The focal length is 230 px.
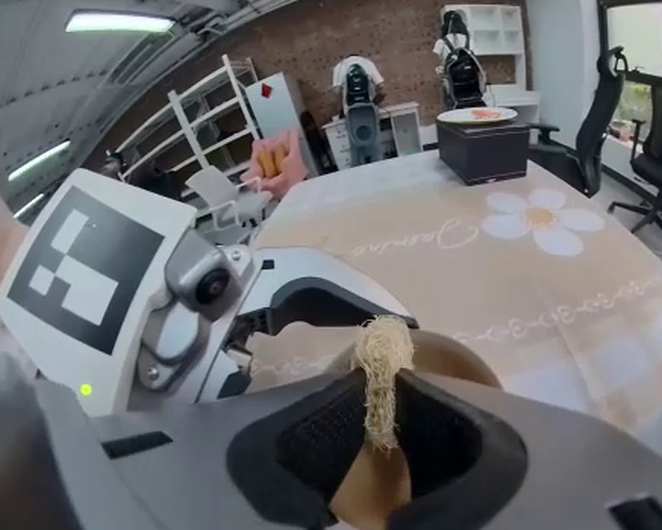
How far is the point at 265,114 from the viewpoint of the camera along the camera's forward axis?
2494mm

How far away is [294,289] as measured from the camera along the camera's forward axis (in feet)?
0.440

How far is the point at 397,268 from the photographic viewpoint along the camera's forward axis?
0.855 ft

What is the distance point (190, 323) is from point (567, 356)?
245 mm

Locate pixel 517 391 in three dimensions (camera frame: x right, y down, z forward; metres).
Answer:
(0.127, 0.094, 0.116)

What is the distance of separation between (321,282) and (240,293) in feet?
0.151

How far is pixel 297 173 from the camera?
2.454 metres

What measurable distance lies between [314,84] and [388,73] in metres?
0.993

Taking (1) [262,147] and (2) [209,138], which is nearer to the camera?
(1) [262,147]

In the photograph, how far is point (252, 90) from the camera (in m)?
2.314

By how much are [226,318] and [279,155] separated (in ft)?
8.986

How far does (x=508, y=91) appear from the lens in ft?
6.283

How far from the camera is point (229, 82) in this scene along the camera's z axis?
2.704 meters

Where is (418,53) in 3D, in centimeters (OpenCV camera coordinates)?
(95.3, -269.8, 210.3)

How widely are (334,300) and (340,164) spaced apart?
309.4cm

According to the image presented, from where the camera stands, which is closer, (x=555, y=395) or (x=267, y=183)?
(x=555, y=395)

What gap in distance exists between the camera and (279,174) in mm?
2537

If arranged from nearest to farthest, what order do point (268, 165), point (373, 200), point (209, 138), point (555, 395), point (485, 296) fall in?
1. point (555, 395)
2. point (485, 296)
3. point (373, 200)
4. point (268, 165)
5. point (209, 138)

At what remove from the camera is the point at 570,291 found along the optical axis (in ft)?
0.459

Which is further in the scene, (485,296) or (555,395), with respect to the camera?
(485,296)

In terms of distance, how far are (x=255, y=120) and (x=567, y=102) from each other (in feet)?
12.274

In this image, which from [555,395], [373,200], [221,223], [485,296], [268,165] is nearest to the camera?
[555,395]

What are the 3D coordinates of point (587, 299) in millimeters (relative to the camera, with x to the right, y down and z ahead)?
(228, 34, 126)
